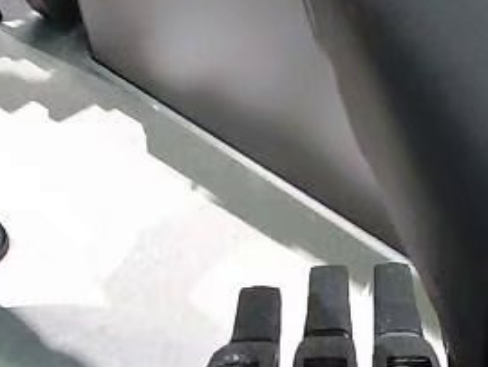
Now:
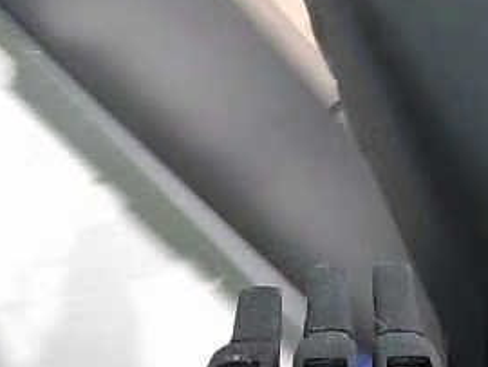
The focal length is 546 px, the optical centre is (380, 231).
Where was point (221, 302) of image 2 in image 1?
hidden
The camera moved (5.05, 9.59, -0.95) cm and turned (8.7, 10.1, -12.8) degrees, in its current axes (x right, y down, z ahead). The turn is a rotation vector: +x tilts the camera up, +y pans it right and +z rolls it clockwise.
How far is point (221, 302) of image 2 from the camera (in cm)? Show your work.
Same point in image 1: hidden, so can't triangulate
Estimated depth ≈ 68.2 cm
